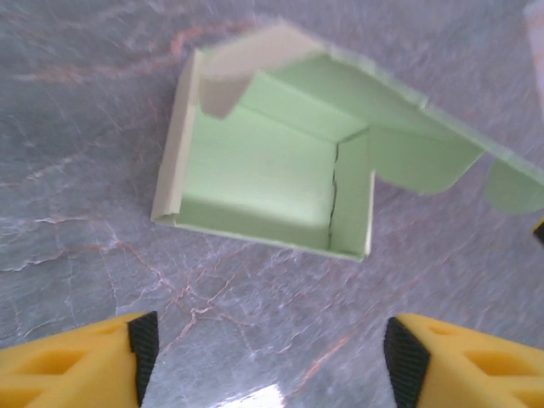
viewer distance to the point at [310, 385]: 25.3 centimeters
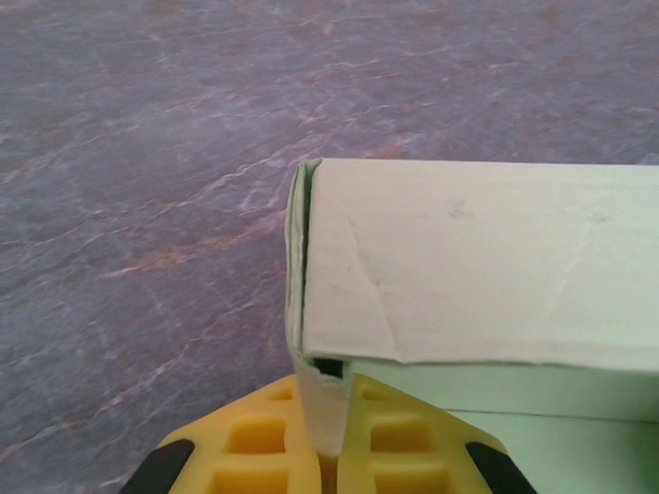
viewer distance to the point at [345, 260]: 6.1 centimeters
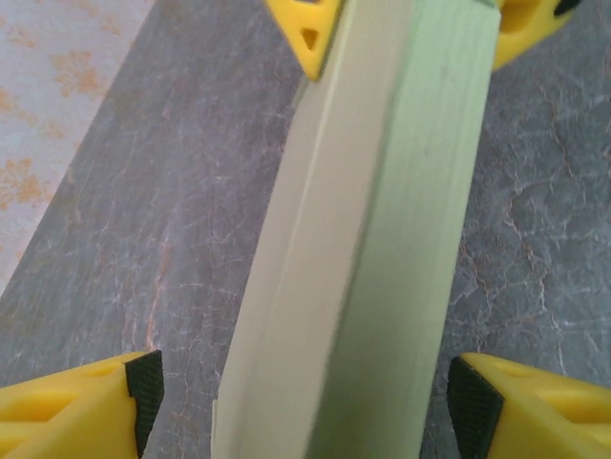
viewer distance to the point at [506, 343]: 14.4 centimeters
